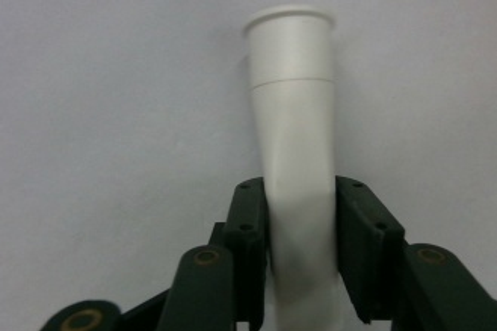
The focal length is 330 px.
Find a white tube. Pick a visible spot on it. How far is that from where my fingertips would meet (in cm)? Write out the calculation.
Where the fingertips would meet: pixel (299, 203), depth ≈ 11.4 cm
White tube: pixel (295, 174), depth ≈ 8.0 cm
Ahead = object depth − fingertip depth = 8.0 − 11.4 = -3.4 cm
Right of the fingertips ≈ -0.4 cm
Down from the fingertips ≈ -0.9 cm
Distance = √(ahead² + right² + down²) = √((-3.4)² + (-0.4)² + (-0.9)²) = 3.5 cm
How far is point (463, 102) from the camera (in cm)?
11.3
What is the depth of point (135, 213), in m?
0.11
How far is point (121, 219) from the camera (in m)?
0.11
